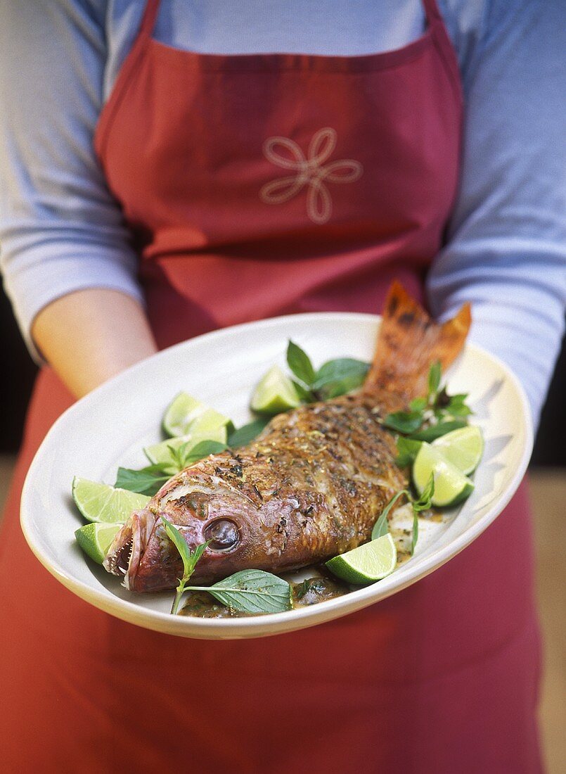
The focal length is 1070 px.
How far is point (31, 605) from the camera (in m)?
0.802
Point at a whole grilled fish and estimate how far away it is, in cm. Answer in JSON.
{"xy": [293, 471], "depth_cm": 72.4}
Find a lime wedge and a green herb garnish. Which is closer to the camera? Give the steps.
Lime wedge: at (178, 441), depth: about 76.7 cm
Green herb garnish: at (232, 586), depth: about 64.5 cm
Depths: 64.5 < 76.7
Closer: green herb garnish
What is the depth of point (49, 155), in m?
0.920
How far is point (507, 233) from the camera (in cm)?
94.0
